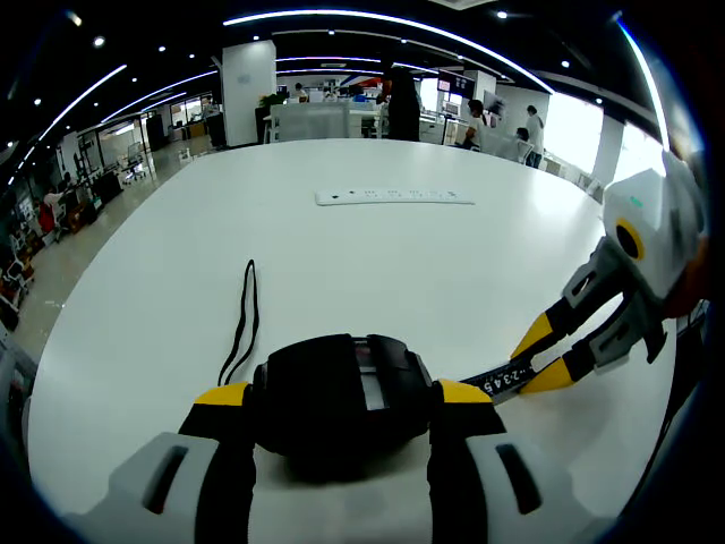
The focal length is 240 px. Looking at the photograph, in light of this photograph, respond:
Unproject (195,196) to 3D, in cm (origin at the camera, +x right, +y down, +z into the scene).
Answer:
(-31.9, -16.1, 39.5)

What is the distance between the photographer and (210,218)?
1.059 feet

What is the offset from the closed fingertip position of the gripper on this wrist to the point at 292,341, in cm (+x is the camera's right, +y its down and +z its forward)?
(-4.9, -0.7, 6.2)

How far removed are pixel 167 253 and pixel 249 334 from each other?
201mm

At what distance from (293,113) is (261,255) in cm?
138.5

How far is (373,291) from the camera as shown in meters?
0.221

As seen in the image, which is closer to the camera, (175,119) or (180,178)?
(180,178)

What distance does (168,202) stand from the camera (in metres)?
0.387

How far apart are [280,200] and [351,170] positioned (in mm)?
201

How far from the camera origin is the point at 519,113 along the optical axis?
327.2 centimetres

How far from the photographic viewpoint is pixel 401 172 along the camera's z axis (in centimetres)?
49.9

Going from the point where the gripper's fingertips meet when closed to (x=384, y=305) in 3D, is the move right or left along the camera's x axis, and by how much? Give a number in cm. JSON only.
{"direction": "right", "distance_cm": 2.6}

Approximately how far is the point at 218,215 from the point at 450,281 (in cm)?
34.2

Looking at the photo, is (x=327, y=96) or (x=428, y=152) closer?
(x=428, y=152)

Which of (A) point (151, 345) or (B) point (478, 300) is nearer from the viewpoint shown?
(A) point (151, 345)

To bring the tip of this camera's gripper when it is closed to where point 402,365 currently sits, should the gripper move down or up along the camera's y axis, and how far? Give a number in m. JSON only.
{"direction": "up", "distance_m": 0.022}

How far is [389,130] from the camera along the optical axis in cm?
252.6

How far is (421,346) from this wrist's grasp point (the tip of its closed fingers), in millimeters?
82

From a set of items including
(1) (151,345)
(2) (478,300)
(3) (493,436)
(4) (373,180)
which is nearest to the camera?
(3) (493,436)

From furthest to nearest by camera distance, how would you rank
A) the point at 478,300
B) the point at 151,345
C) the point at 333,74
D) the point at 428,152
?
the point at 333,74
the point at 428,152
the point at 478,300
the point at 151,345

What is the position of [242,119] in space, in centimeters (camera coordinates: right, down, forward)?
(-229.0, -328.6, 388.6)

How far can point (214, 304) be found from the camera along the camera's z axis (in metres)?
0.199

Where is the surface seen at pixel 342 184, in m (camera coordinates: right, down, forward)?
(-0.017, -0.169, 0.422)

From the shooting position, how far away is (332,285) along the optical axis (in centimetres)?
22.6

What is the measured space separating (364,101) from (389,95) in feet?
7.996

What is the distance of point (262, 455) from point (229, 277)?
6.94 inches

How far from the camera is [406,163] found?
0.562 m
